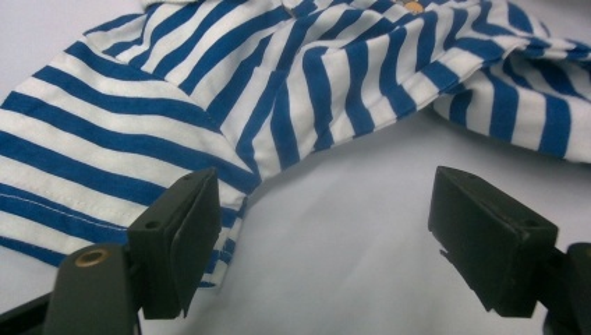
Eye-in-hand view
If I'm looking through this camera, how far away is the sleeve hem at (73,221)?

I'd say 4.4 inches.

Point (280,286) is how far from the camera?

4.3 inches or so.

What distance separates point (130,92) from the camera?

I'd estimate 5.7 inches.

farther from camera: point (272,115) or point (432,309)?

point (272,115)

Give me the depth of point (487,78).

Around 5.8 inches.

